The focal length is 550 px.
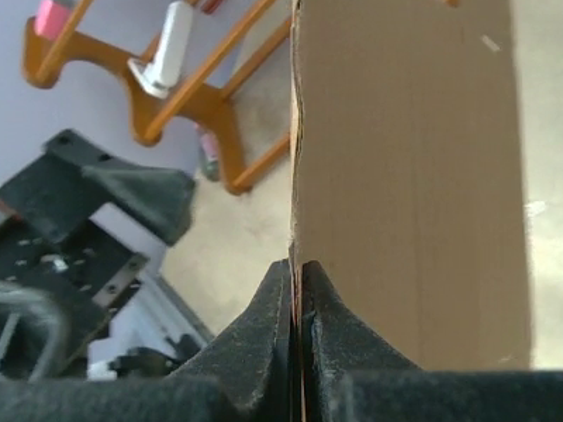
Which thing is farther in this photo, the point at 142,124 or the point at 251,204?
the point at 251,204

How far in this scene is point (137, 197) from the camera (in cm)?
31.8

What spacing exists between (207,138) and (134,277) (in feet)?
1.688

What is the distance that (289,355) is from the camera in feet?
0.291

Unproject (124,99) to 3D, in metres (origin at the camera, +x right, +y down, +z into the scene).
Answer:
(-0.240, -0.171, 0.855)

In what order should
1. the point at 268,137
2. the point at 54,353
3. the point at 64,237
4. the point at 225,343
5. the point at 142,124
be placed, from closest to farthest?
the point at 225,343
the point at 54,353
the point at 64,237
the point at 142,124
the point at 268,137

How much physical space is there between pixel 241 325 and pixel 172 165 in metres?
0.851

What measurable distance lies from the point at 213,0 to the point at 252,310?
60.2 centimetres

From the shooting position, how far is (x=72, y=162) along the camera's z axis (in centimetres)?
33.3

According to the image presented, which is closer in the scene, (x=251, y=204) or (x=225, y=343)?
(x=225, y=343)

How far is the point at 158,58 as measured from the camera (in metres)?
0.679

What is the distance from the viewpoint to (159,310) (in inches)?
36.03

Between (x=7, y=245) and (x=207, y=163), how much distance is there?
51.5 cm

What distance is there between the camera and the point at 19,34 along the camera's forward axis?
751 millimetres

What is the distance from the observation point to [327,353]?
0.272ft

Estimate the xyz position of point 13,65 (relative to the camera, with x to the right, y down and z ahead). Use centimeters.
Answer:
(-36.4, -19.8, 76.0)

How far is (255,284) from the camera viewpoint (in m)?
0.741

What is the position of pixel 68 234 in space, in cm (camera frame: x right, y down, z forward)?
(-12.1, 1.3, 31.9)

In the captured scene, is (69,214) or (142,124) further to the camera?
(142,124)

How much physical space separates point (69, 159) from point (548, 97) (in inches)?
15.42

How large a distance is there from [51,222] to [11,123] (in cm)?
54.2

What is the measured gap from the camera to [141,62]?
74.6 cm

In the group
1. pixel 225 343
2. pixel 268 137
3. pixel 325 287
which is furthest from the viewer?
pixel 268 137
